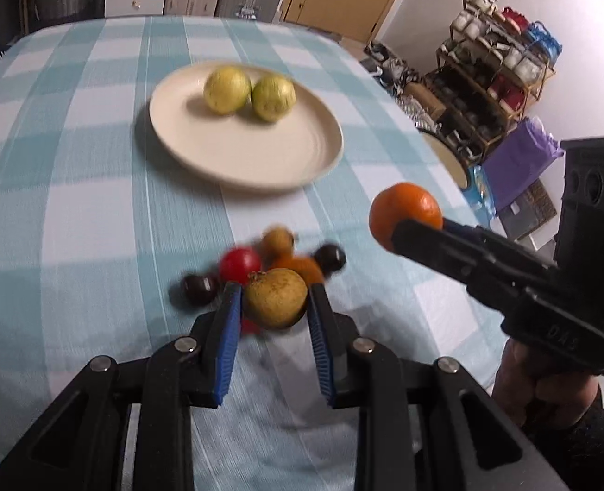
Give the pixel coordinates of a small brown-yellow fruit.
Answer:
(277,303)

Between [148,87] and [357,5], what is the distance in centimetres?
269.9

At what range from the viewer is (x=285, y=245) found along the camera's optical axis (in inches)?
9.14

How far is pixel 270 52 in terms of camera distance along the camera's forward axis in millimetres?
450

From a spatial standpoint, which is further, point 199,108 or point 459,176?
point 459,176

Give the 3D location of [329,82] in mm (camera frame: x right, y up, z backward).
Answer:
(56, 297, -462)

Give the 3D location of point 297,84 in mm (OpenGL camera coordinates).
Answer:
(-2, 224, -353)

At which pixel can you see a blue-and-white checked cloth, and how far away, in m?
[51, 186], 0.189 m

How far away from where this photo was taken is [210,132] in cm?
28.8

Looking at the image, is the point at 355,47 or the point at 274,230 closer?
the point at 274,230

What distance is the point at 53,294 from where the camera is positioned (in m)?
0.157

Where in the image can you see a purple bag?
(519, 159)

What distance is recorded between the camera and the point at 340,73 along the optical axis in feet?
1.651

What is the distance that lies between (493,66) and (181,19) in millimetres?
1936

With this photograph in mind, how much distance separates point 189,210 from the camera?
241 millimetres

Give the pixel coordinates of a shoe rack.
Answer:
(496, 80)

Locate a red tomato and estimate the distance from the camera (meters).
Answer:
(240, 265), 0.202 meters

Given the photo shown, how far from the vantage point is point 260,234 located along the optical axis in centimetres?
25.8

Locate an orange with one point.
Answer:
(299, 267)

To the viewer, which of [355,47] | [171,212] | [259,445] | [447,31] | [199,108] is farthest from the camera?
[355,47]

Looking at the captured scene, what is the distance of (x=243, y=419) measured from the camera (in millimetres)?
178

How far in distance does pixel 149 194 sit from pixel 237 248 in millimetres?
106

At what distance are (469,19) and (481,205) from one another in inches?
55.68
